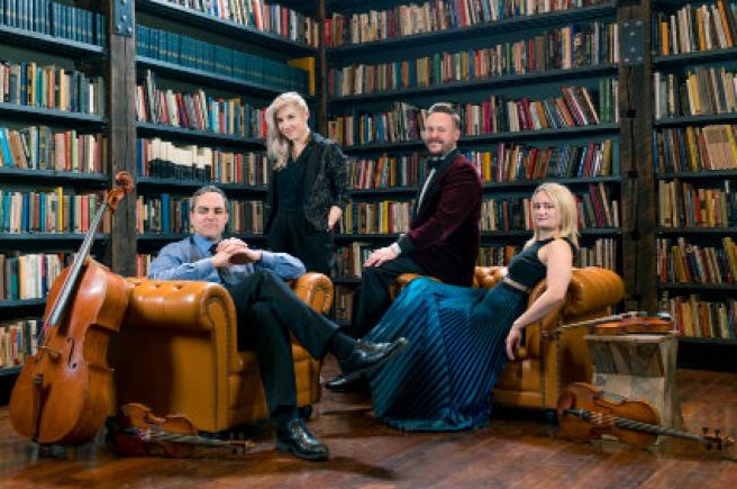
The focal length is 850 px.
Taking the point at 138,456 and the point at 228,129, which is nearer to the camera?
the point at 138,456

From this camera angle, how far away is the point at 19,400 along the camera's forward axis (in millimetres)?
2922

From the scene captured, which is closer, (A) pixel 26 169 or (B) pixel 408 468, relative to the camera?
(B) pixel 408 468

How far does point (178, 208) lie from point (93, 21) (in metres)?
1.16

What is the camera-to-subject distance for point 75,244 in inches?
181

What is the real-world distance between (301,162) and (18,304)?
152 centimetres

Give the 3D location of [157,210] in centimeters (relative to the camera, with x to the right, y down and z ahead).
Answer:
(-122, -20, 489)

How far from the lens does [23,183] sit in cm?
448

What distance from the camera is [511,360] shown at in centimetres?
352

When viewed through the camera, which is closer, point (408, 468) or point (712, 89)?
point (408, 468)

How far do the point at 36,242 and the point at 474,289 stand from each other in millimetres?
2397

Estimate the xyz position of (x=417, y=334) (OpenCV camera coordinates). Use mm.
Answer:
(196, 361, 3406)

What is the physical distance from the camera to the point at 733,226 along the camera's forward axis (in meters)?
4.85

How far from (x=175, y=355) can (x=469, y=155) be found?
3.09 meters

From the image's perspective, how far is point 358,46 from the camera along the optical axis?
6149 millimetres

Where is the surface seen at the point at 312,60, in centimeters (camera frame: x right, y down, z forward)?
(-41, -137, 625)

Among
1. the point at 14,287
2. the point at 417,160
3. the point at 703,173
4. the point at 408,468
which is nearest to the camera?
the point at 408,468

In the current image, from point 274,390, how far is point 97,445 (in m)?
0.74

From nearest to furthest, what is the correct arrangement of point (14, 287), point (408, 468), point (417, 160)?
point (408, 468), point (14, 287), point (417, 160)

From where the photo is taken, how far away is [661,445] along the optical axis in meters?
3.05

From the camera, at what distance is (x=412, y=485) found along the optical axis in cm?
260

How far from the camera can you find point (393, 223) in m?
5.88

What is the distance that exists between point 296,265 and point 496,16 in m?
2.83
